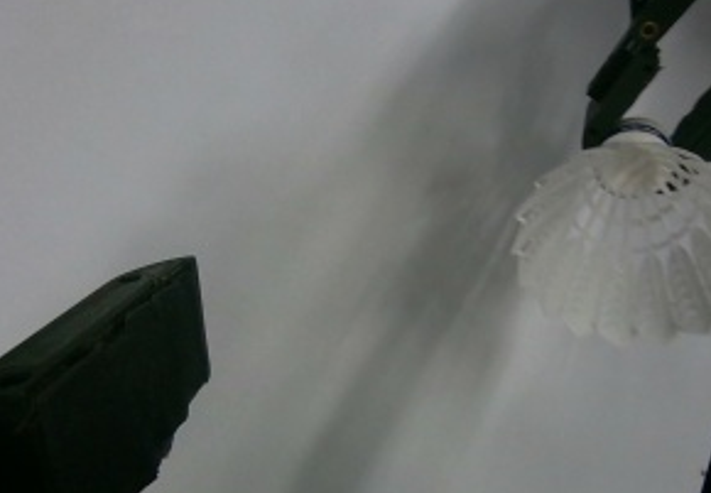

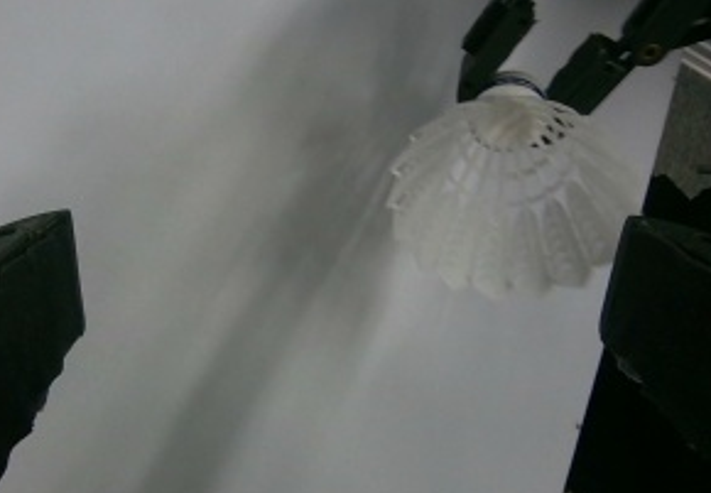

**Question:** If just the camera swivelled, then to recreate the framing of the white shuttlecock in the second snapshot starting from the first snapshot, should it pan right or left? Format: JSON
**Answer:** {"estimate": "right"}

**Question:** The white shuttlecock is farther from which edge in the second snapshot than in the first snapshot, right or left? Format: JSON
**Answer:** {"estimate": "right"}

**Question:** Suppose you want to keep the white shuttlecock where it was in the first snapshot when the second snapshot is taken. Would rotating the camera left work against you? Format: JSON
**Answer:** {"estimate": "no"}

